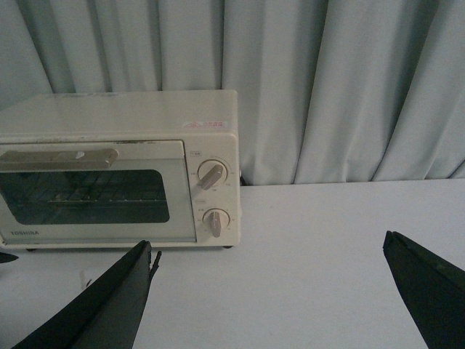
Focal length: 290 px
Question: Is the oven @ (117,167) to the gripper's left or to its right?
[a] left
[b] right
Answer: a

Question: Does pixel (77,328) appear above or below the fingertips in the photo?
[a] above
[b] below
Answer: b

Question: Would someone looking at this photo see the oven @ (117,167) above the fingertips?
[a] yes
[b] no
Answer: a

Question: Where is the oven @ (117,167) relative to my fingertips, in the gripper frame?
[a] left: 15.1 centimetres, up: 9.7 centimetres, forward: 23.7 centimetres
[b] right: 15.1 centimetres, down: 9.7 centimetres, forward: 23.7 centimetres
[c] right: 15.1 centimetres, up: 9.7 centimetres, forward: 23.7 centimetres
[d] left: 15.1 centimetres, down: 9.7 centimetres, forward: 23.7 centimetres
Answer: d

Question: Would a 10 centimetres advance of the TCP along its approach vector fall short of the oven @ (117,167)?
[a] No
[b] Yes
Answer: b

